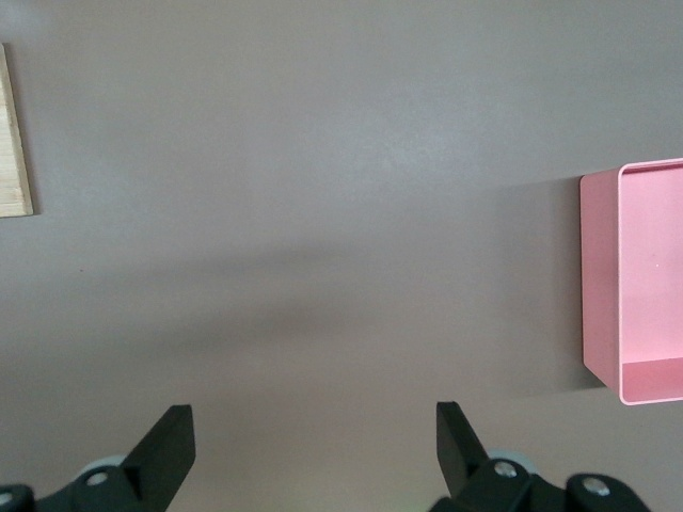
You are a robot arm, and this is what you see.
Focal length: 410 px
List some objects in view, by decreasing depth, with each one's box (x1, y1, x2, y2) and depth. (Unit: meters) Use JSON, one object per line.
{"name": "pink plastic bin", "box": [581, 159, 683, 404], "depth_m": 0.610}
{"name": "light wooden board", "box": [0, 45, 33, 218], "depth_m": 0.588}

